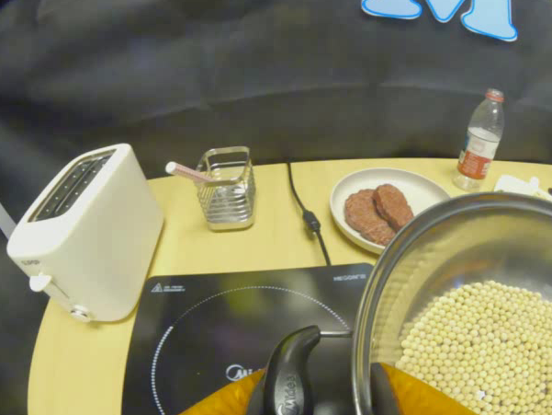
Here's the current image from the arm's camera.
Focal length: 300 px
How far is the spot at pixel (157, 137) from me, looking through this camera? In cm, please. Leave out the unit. 47.5
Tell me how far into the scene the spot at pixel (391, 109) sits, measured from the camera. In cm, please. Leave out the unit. 44.1
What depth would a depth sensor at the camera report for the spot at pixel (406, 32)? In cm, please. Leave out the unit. 33.9
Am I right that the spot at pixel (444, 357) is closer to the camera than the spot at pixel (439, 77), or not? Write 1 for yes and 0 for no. 1
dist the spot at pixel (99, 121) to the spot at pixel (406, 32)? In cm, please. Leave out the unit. 52.2
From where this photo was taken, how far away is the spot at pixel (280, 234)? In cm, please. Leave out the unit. 37.3
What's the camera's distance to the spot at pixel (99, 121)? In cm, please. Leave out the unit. 43.5
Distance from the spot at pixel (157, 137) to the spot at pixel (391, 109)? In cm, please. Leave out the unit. 40.0
